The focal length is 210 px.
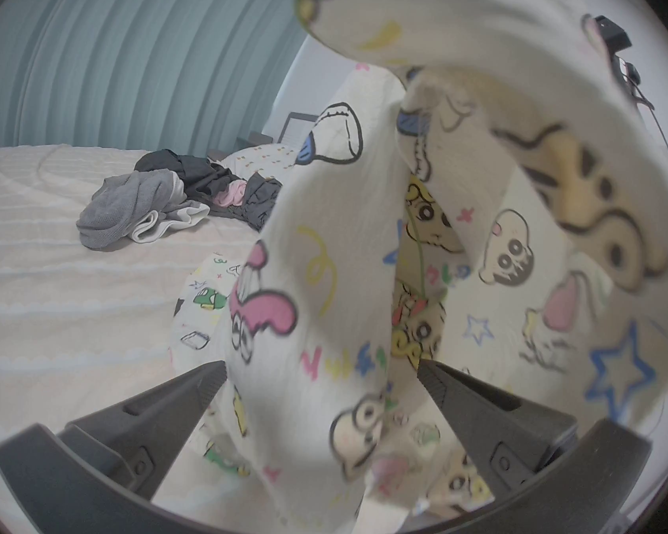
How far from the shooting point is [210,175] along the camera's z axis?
0.43 meters

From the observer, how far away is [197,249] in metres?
0.34

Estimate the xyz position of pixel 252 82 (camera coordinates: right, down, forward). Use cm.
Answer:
(-56.0, -131.5, 106.2)

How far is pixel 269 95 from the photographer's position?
119.2cm

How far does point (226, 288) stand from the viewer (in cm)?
29.4

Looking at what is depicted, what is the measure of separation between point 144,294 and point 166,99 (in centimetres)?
138.6

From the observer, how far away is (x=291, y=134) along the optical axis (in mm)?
1090

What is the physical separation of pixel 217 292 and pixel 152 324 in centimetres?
10.6

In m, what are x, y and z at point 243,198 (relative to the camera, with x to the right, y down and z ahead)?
(-0.249, -0.190, 0.516)

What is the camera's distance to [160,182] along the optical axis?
0.958 feet

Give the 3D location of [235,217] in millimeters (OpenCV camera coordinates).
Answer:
(-275, -140, 528)

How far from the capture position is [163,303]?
8.52 inches

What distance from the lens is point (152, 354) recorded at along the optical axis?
161 mm

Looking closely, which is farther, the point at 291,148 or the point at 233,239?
the point at 291,148

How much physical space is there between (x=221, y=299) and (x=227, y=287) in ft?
0.11

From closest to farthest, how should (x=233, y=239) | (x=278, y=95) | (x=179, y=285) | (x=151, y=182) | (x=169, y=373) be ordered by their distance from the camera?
1. (x=169, y=373)
2. (x=179, y=285)
3. (x=151, y=182)
4. (x=233, y=239)
5. (x=278, y=95)

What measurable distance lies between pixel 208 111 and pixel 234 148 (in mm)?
363

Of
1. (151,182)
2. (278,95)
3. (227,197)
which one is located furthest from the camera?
(278,95)

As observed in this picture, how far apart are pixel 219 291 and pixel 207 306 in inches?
1.55

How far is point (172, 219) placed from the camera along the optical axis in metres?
0.34

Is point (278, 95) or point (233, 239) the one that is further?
point (278, 95)

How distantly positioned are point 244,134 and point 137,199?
4.765 feet

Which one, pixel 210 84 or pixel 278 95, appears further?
pixel 278 95
